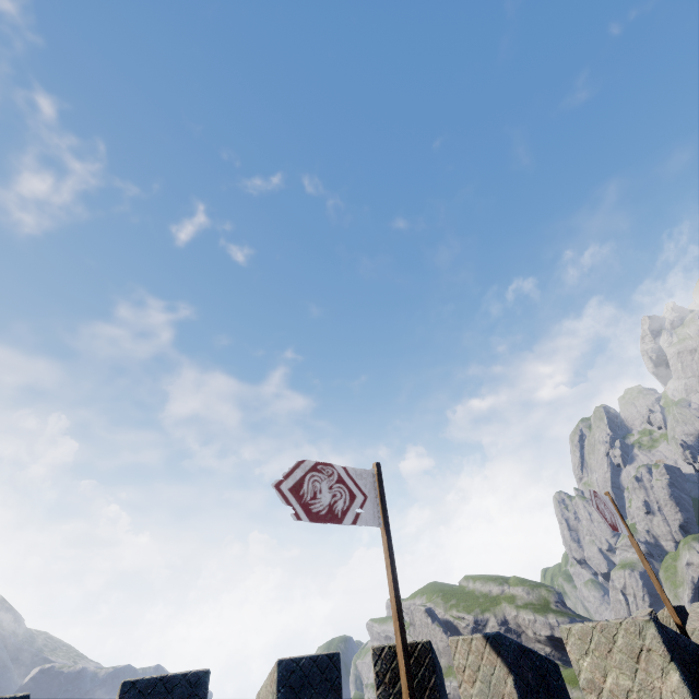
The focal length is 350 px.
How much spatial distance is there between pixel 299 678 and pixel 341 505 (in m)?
3.13

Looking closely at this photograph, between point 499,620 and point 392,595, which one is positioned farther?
point 499,620

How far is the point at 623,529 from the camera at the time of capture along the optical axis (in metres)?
13.1

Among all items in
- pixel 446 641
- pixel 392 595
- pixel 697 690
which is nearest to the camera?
pixel 697 690

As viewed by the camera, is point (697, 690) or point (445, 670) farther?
point (445, 670)

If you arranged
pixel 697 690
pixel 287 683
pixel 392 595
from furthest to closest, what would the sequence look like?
1. pixel 392 595
2. pixel 287 683
3. pixel 697 690

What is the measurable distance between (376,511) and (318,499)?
162 cm

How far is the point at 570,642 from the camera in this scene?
5.00 meters

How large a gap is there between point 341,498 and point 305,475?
1.05m

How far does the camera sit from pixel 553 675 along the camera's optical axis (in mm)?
5930

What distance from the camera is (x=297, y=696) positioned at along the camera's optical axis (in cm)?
644

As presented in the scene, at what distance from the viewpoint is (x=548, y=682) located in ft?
19.1

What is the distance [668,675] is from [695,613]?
10456 mm

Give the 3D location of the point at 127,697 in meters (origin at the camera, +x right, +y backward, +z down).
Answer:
(-3.48, -5.47, 5.44)

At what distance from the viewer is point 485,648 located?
239 inches

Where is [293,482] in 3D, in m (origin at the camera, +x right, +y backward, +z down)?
(-1.28, -7.97, 3.03)

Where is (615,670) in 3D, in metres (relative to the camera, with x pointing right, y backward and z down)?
(3.42, -4.50, 4.12)

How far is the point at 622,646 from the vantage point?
4.50m

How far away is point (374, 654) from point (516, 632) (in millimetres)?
96184

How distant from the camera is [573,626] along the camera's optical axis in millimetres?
5016

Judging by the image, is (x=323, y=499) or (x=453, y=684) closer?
(x=323, y=499)

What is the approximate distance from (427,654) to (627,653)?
176 inches

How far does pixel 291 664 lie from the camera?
6.67 metres
